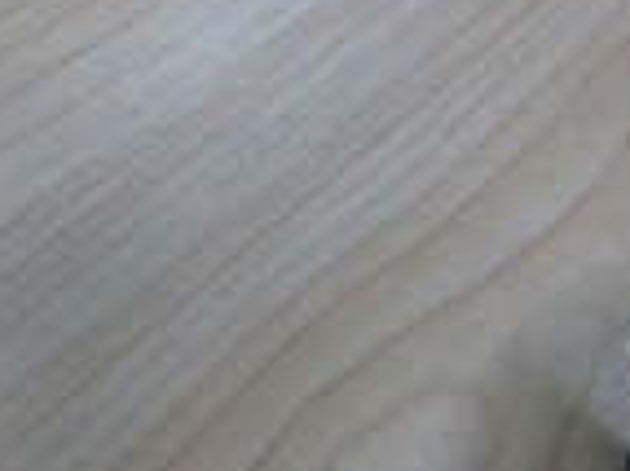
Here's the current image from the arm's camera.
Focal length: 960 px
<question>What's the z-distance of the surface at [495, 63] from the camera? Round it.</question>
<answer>~5 inches</answer>
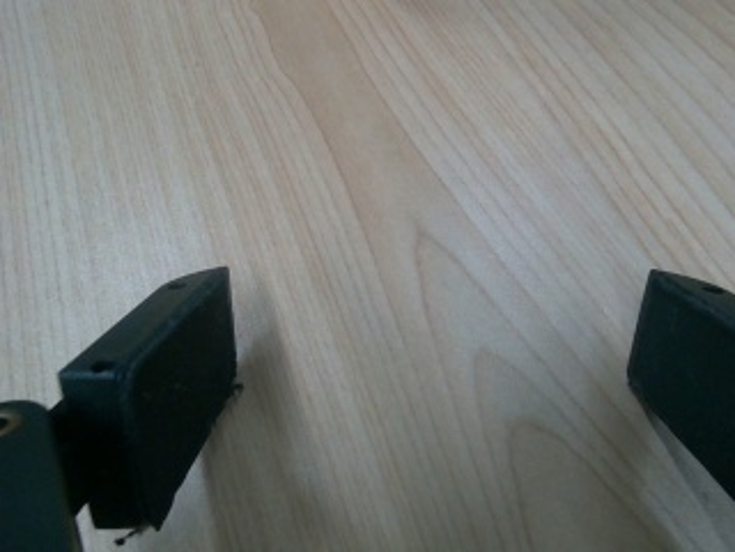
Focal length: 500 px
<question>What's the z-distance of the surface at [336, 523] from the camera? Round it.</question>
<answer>~4 inches</answer>
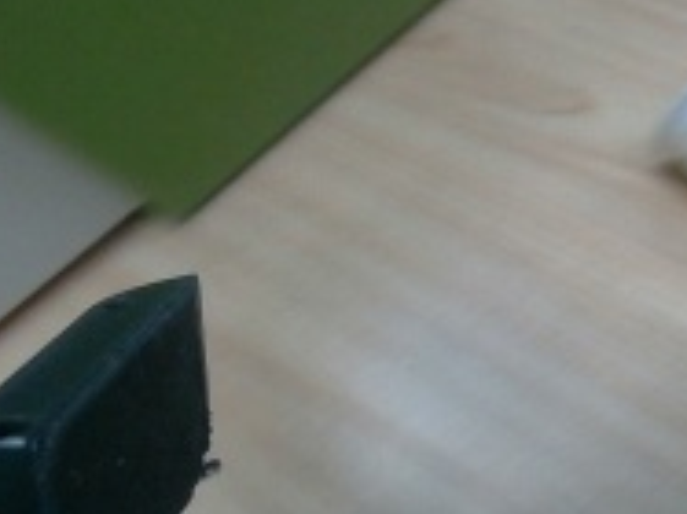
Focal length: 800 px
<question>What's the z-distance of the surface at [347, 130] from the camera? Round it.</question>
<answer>~7 inches</answer>
